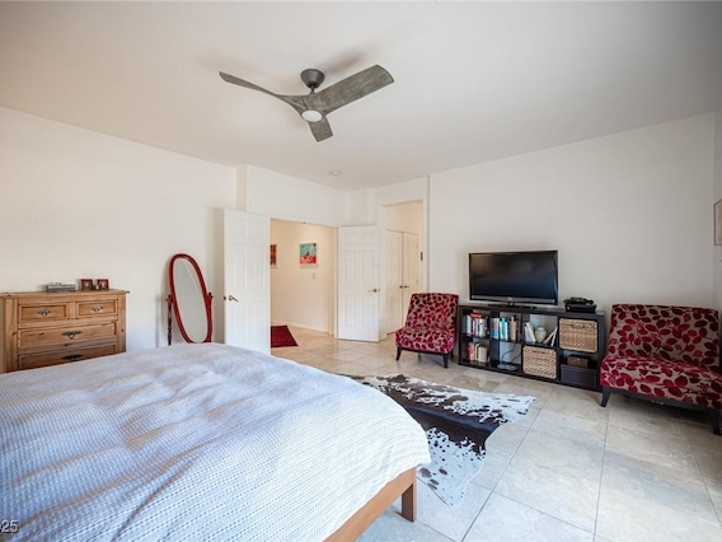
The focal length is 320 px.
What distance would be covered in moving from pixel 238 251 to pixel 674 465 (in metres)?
4.42

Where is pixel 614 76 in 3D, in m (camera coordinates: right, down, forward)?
(1.86, -1.42, 2.41)

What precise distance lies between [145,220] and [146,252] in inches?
14.3

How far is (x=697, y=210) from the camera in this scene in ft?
10.2

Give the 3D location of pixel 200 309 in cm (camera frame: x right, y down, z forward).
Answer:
(-202, 48, 399)

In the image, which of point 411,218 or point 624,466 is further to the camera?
point 411,218

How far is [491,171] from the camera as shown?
14.1ft

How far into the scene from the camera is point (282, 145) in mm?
3636

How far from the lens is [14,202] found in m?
2.82

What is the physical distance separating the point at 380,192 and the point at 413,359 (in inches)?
111

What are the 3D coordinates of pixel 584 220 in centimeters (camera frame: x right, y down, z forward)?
(251, -57, 370)

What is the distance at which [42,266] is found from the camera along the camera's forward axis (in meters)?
2.95

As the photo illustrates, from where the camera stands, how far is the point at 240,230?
167 inches

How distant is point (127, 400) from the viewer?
135 cm

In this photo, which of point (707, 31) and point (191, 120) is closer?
point (707, 31)

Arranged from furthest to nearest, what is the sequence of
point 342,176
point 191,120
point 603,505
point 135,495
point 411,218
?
point 411,218, point 342,176, point 191,120, point 603,505, point 135,495

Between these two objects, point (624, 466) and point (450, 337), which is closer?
point (624, 466)

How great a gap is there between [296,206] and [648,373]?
448 cm

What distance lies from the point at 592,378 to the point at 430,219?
2.76 metres

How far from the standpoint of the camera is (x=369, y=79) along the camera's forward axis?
2.02m

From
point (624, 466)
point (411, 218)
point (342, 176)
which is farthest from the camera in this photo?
point (411, 218)

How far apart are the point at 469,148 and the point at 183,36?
2996mm

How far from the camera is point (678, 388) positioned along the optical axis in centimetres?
259
